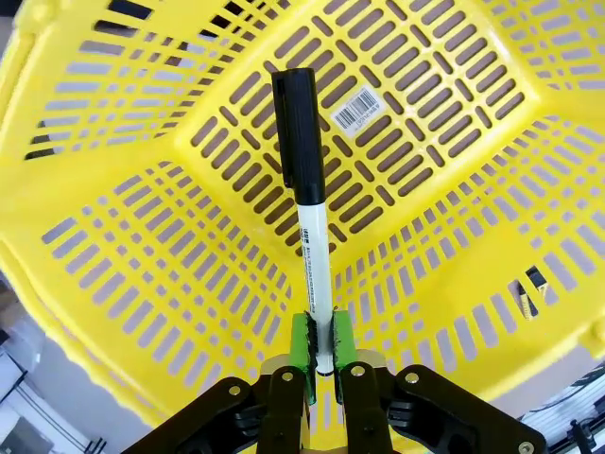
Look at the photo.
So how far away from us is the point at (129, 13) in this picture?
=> 117 mm
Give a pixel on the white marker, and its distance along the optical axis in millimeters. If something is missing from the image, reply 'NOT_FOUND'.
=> (312, 245), 126 mm
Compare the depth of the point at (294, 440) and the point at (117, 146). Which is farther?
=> The point at (117, 146)
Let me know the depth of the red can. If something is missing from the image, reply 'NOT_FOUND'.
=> NOT_FOUND
